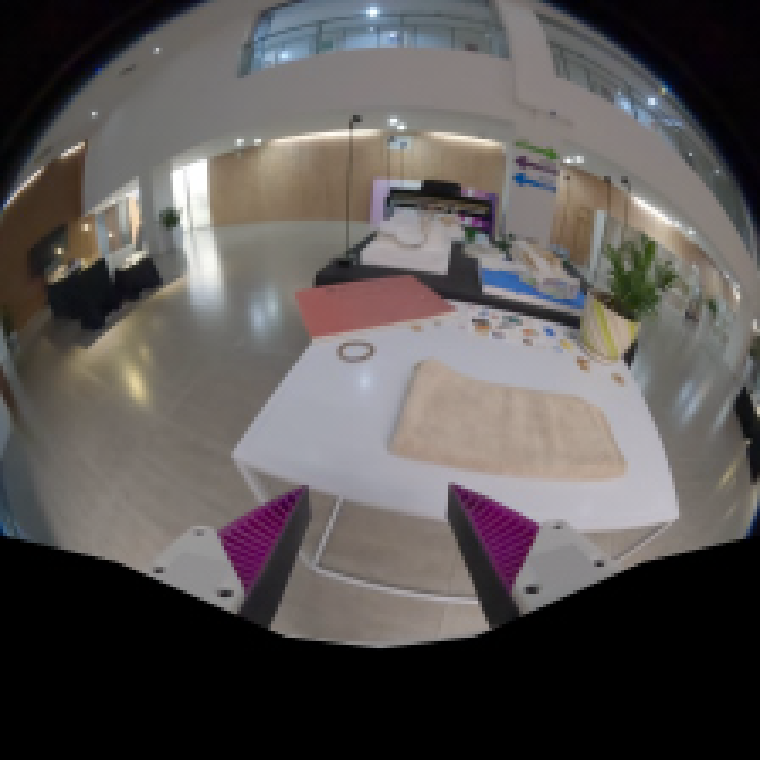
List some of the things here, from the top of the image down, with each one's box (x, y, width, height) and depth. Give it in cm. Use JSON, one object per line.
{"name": "potted green plant", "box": [159, 207, 24, 41], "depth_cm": 374.3}
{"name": "blue cloth", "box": [482, 268, 102, 41], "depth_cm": 97.6}
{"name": "red placemat", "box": [295, 275, 160, 64], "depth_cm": 72.8}
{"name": "beige folded towel", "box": [390, 360, 238, 122], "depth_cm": 43.6}

